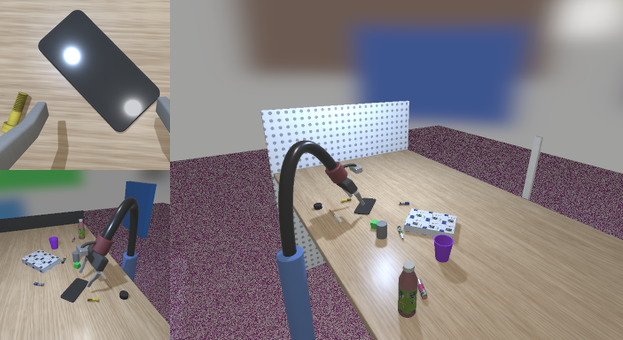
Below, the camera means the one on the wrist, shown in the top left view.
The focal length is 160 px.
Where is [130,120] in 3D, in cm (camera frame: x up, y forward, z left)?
(-4.2, 17.7, -5.4)

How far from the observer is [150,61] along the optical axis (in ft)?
0.630

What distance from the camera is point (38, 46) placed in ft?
0.650

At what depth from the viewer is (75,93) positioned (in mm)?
195

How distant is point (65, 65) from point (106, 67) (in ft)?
0.163

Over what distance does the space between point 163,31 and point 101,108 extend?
0.414 feet

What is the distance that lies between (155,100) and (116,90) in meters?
0.047

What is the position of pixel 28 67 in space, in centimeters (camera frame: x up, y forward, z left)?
(2.2, 20.3, 7.1)

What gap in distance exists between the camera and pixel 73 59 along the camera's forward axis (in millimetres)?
191

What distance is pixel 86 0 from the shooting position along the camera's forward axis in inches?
8.20

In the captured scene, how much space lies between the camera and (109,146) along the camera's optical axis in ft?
0.602

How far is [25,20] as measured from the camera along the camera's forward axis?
0.211 metres

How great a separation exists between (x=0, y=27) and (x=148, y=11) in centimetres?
19.3

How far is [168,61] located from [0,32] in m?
0.218

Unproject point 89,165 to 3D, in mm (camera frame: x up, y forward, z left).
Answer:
(-96, 183, -6)

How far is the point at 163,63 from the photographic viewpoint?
0.625 feet

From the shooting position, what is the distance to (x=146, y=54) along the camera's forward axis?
0.194 meters
